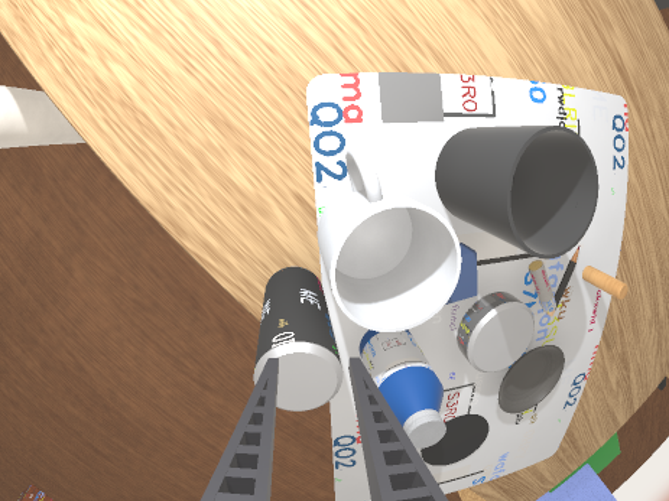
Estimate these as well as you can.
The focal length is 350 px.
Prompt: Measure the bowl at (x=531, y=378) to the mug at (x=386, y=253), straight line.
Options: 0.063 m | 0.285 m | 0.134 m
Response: 0.285 m

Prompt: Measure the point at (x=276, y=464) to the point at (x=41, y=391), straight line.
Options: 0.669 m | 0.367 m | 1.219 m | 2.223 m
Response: 1.219 m

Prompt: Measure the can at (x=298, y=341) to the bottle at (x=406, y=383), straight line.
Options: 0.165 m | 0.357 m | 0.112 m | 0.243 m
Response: 0.112 m

